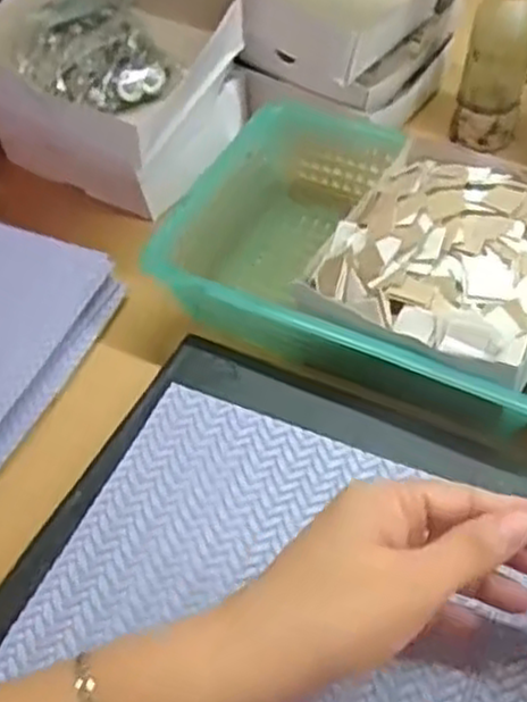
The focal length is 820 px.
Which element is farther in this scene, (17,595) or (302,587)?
(17,595)

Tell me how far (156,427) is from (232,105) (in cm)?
27.1

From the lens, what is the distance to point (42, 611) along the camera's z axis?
37.2 centimetres

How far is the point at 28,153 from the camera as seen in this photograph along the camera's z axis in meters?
0.583

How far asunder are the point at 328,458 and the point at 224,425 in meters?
0.059

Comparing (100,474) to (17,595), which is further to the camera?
(100,474)

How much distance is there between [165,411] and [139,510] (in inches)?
2.39

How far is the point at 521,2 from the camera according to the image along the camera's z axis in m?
0.533

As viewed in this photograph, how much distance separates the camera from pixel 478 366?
1.367ft

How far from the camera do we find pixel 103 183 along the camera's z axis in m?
0.555

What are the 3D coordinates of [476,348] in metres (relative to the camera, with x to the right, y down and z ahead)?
(0.106, -0.001, 0.416)

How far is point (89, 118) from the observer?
51.5cm

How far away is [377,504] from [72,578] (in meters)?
0.160

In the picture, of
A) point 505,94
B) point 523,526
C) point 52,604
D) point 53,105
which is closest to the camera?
point 523,526

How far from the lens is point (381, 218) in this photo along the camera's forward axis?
1.541 ft

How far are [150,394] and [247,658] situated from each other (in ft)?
0.667

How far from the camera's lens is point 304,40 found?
57.3 centimetres

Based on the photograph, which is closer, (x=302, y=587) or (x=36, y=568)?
(x=302, y=587)

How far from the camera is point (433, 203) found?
46.5 centimetres

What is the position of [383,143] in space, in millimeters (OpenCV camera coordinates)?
(81, -140, 569)

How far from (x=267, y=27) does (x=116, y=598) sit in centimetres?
39.1

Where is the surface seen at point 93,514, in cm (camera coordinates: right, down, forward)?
(-8.5, 8.2, 40.4)

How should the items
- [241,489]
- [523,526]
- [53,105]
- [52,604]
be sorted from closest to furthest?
1. [523,526]
2. [52,604]
3. [241,489]
4. [53,105]
